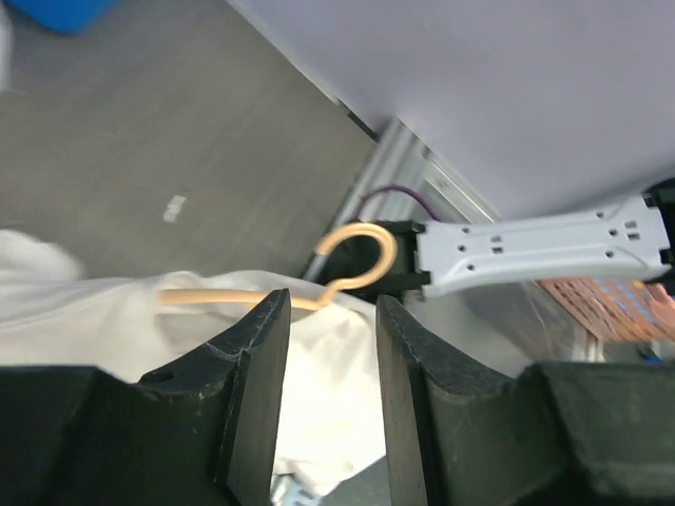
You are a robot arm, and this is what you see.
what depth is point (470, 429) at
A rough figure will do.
~5 centimeters
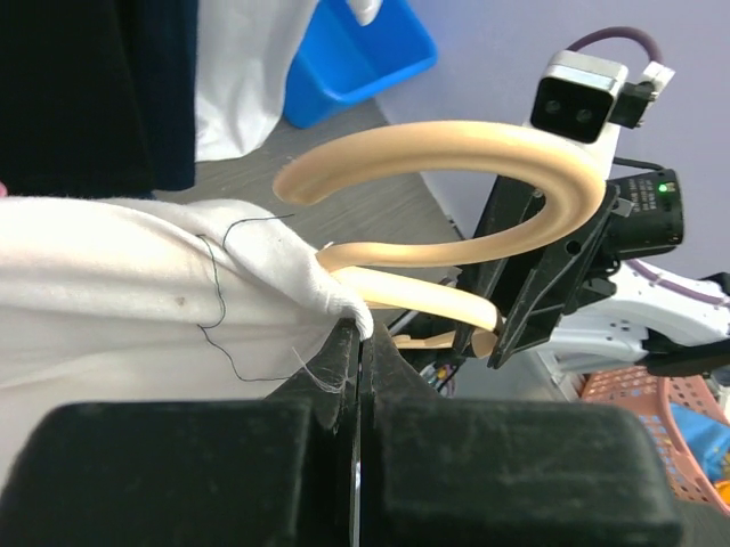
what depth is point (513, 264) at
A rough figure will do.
~26 centimeters
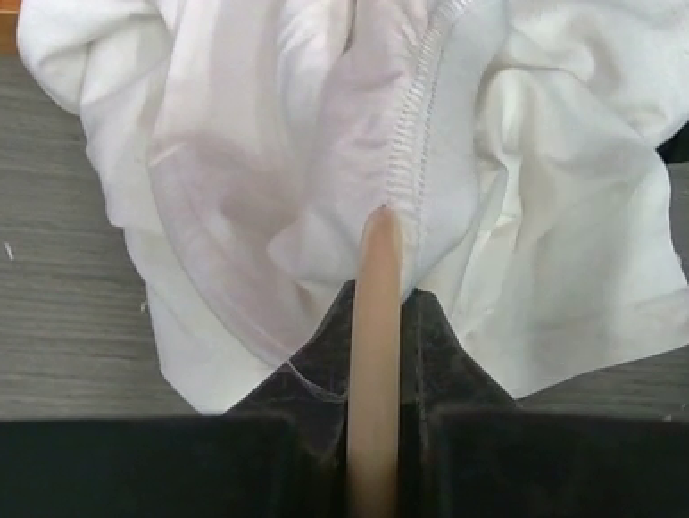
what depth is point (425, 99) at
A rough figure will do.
~15 centimeters
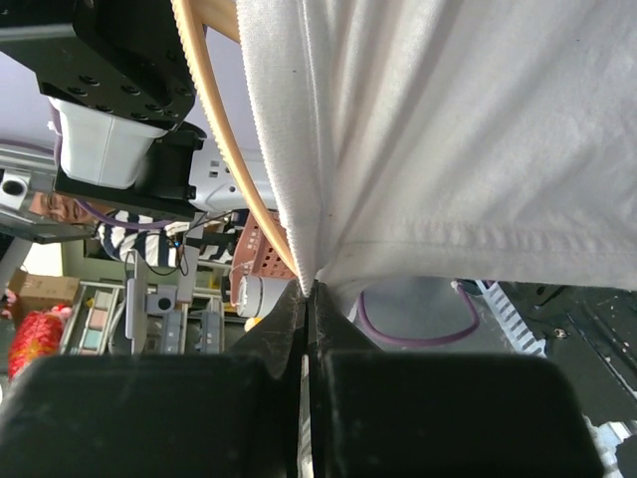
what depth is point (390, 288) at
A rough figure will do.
~62 centimeters
